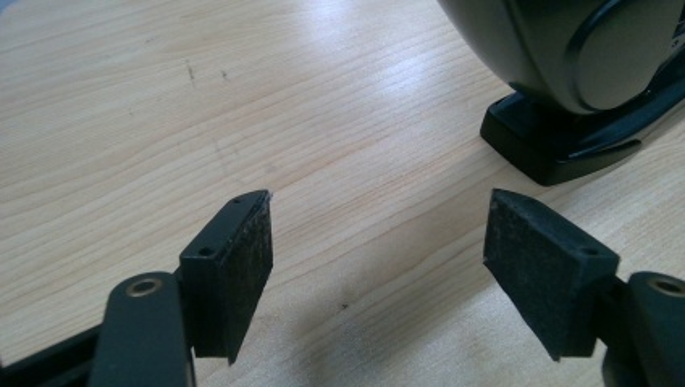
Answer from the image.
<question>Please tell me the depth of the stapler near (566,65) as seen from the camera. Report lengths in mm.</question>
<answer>98 millimetres</answer>
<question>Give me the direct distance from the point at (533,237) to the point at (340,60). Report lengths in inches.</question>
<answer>7 inches</answer>
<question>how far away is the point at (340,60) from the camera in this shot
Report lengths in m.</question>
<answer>0.23 metres</answer>
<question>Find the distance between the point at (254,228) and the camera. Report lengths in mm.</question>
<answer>87 millimetres</answer>
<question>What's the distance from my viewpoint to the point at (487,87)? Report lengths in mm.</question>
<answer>199 millimetres</answer>
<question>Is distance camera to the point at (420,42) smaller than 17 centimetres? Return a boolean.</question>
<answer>false</answer>
